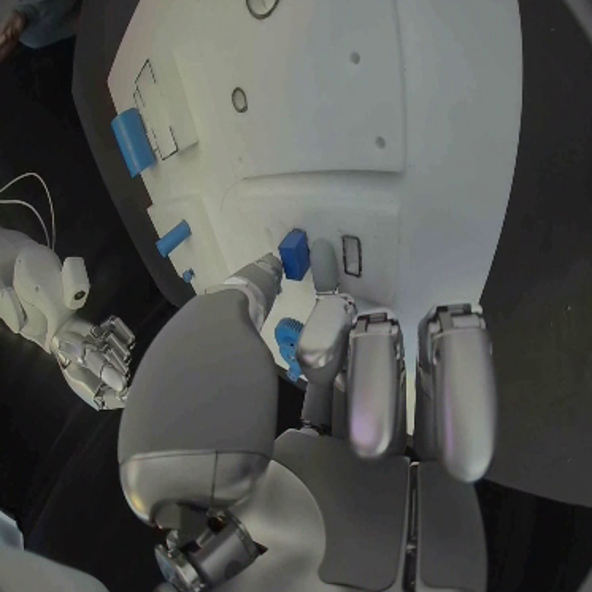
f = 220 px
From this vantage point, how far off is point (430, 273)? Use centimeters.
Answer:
Estimated at 10.9 cm.
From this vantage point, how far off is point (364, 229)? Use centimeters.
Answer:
Estimated at 11.5 cm.
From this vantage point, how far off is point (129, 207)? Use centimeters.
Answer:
Estimated at 31.6 cm.
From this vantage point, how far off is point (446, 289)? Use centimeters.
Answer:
Estimated at 10.7 cm.
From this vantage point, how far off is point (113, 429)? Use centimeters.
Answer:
Estimated at 56.2 cm.
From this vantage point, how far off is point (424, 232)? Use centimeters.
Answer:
Estimated at 9.9 cm.
